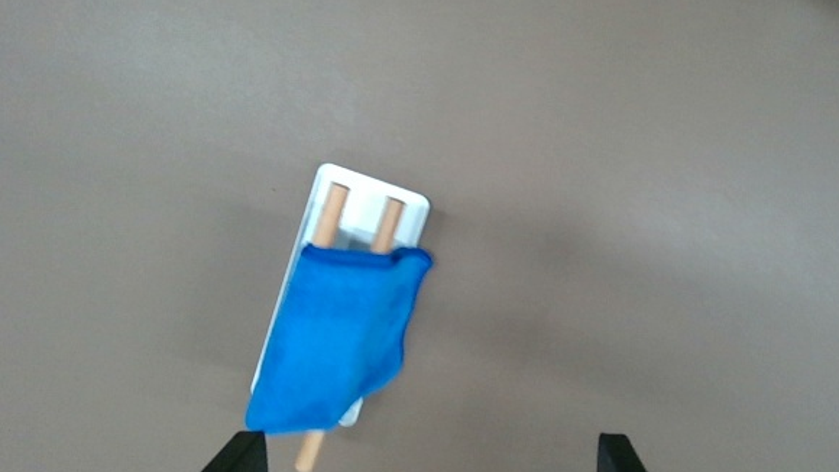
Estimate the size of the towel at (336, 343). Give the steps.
Physical span ≈ 14.9 cm
Opposite edges: (311, 429), (364, 252)
Span in pixels = √((364 - 311)² + (429 - 252)²) = 185 px
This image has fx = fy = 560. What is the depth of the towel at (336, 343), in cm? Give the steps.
Distance from the camera = focal length × physical span / span in pixels = 560 × 14.9 / 185 = 45.1 cm
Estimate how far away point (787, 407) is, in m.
0.609
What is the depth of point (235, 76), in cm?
50.2
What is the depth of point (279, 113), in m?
0.511
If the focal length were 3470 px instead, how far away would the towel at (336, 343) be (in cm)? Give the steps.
Distance from the camera = focal length × physical span / span in pixels = 3470 × 14.9 / 185 = 279.5 cm
